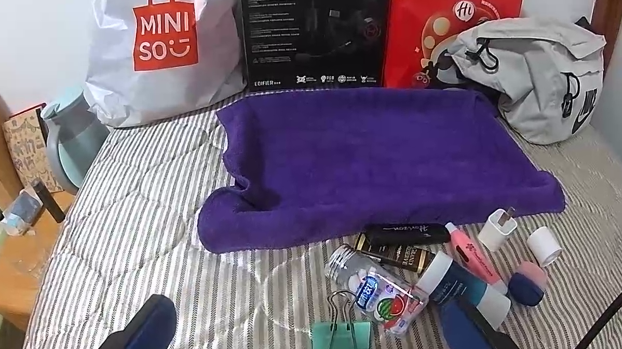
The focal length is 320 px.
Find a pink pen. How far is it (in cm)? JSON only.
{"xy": [465, 250], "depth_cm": 25.6}
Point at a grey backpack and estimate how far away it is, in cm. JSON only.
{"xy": [543, 67], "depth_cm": 30.6}
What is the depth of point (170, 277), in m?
0.255
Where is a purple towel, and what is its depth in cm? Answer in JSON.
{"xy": [321, 163], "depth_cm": 34.3}
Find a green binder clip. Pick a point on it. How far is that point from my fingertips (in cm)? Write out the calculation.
Where the fingertips would meet: at (309, 289), depth: about 13.1 cm
Green binder clip: at (333, 339), depth: about 20.8 cm
Ahead = object depth - fingertip depth = 20.8 - 13.1 = 7.7 cm
Right of the fingertips: about 1.7 cm
Down from the fingertips: about 5.8 cm
Total distance = sqrt(ahead^2 + right^2 + down^2) = sqrt(7.7^2 + 1.7^2 + 5.8^2) = 9.8 cm
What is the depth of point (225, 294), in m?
0.246
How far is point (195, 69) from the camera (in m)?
0.365
